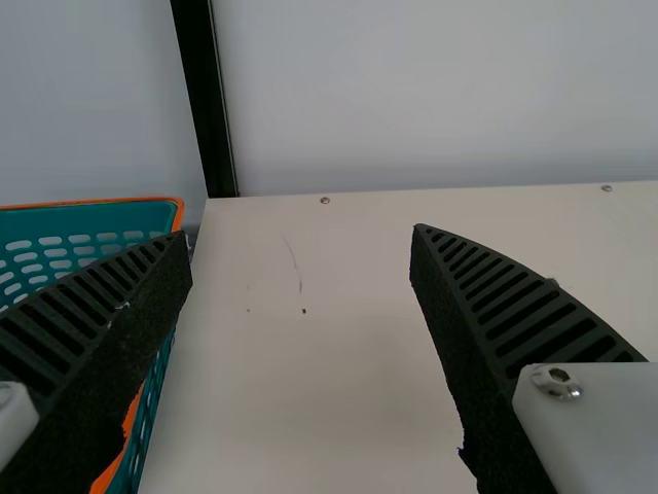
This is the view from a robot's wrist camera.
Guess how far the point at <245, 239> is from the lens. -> 49.4 centimeters
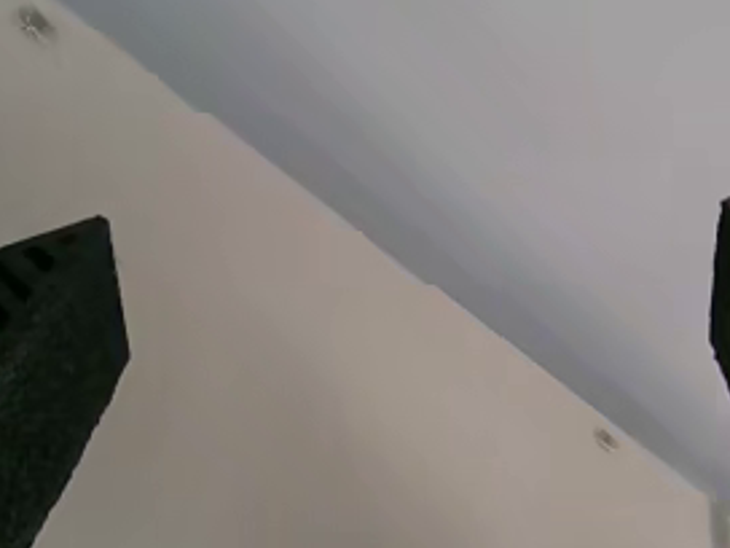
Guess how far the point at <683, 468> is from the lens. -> 83.7 centimeters
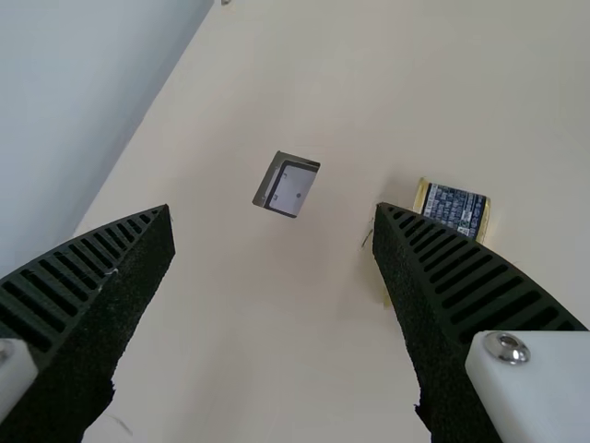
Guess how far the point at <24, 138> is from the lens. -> 37.9 centimeters
